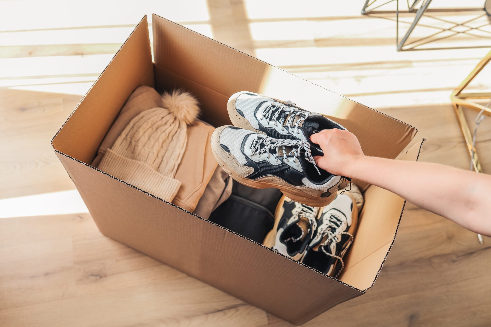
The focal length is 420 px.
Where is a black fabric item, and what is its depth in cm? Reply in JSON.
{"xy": [248, 211], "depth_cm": 104.8}
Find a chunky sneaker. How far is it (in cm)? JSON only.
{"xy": [273, 165], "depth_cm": 89.8}
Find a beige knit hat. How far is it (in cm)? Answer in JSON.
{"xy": [153, 146], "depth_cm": 99.9}
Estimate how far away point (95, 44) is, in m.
1.366
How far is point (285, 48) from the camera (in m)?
1.451
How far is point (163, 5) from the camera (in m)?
1.462
